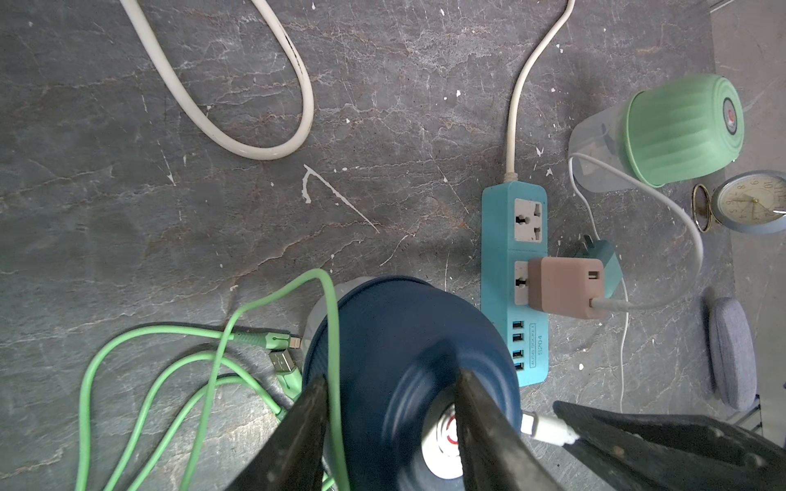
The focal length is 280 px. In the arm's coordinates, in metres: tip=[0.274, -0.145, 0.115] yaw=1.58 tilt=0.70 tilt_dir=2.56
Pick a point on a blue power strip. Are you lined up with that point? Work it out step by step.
Blue power strip: pixel (520, 323)
Spot straight below the gripper: (392, 389)
Error right in the image ≈ 0.152 m
Error up in the image ≈ -0.005 m (measured parallel to the ground, though from here the point appears above the landing spot)
Image right, in the arm's axes = (cos(yaw), sin(yaw)) = (cos(1.58), sin(1.58)) = (-0.009, 1.000)
Image up, in the arm's axes = (-sin(yaw), cos(yaw)) = (-1.000, -0.009)
Move = error right × image right + error up × image up = 0.152 × (-0.009, 1.000) + (-0.005) × (-1.000, -0.009) = (0.004, 0.152) m
New position = tip + move = (0.274, -0.145) + (0.004, 0.152) = (0.278, 0.007) m
Distance to move = √(0.004² + 0.152²) = 0.152 m
Lined up (within 0.02 m)? 0.152 ≥ 0.02, so no
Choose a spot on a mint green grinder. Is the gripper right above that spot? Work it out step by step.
Mint green grinder: pixel (669, 135)
Spot straight below the gripper: (392, 389)
Error right in the image ≈ 0.265 m
Error up in the image ≈ 0.140 m
Image right, in the arm's axes = (cos(yaw), sin(yaw)) = (cos(1.58), sin(1.58)) = (-0.009, 1.000)
Image up, in the arm's axes = (-sin(yaw), cos(yaw)) = (-1.000, -0.009)
Move = error right × image right + error up × image up = 0.265 × (-0.009, 1.000) + 0.140 × (-1.000, -0.009) = (-0.142, 0.264) m
New position = tip + move = (0.274, -0.145) + (-0.142, 0.264) = (0.132, 0.119) m
Distance to move = √((-0.142)² + 0.264²) = 0.300 m
Lined up (within 0.02 m)? 0.300 ≥ 0.02, so no
